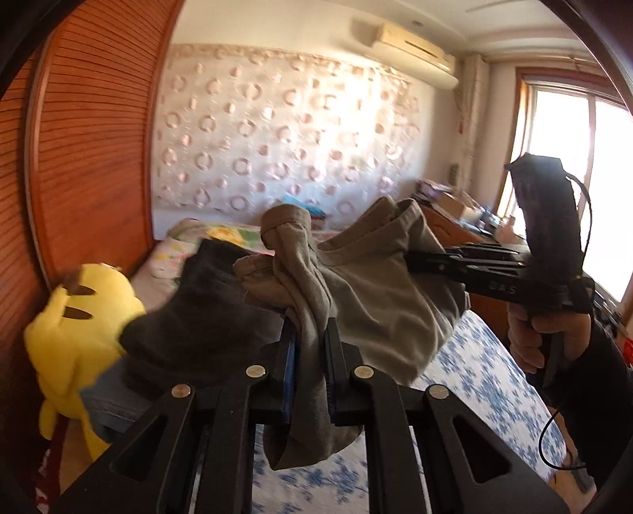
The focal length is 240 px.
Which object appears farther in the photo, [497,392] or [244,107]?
[244,107]

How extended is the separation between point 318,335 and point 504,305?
1.614 metres

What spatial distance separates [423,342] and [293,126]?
1966 mm

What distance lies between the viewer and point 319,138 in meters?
1.818

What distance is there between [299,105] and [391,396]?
6.743 ft

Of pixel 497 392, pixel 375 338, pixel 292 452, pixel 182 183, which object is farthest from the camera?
pixel 182 183

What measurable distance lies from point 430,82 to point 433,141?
0.613m

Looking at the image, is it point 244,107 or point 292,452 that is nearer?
point 292,452

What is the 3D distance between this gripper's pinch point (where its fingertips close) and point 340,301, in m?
0.030

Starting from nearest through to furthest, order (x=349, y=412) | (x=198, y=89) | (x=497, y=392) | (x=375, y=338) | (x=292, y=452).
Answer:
1. (x=349, y=412)
2. (x=292, y=452)
3. (x=375, y=338)
4. (x=497, y=392)
5. (x=198, y=89)

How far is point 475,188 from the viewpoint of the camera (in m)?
1.798

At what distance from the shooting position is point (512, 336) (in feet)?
0.510

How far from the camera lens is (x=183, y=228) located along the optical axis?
3.909ft

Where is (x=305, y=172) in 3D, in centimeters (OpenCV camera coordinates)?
(-4.4, -78.1, 194.9)

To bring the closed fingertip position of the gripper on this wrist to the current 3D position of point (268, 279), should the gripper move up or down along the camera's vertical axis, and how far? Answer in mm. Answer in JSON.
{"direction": "up", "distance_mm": 27}

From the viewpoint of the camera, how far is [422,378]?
0.331 metres

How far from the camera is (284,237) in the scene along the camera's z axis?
128 millimetres

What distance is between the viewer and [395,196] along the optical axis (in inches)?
84.67

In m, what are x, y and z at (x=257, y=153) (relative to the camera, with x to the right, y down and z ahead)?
(-0.428, -0.897, 1.788)

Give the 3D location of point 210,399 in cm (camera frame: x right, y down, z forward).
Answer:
(-3.3, 4.4, 6.7)

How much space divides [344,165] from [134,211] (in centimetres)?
165.3

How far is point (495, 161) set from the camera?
1.550 m

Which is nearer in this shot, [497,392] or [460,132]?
[497,392]

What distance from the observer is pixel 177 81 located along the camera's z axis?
132.7 centimetres

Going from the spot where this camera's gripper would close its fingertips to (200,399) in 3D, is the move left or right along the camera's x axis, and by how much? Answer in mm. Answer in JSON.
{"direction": "left", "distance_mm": 36}

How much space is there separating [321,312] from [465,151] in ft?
7.947

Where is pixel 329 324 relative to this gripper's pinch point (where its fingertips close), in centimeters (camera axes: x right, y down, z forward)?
(0.9, -0.7, -1.5)
